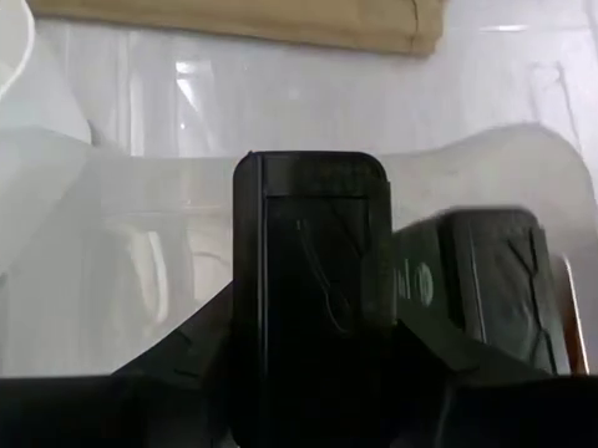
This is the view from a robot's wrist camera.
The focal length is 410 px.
[INFO] point (341, 113) minus point (511, 219) depth: 9 cm.
[INFO] point (369, 91) minus point (147, 237) depth: 3 cm.
[INFO] point (308, 144) minus point (497, 259) depth: 9 cm.
[INFO] point (304, 230) camera distance: 8 cm.
[INFO] distance from point (147, 237) to point (304, 230): 14 cm.
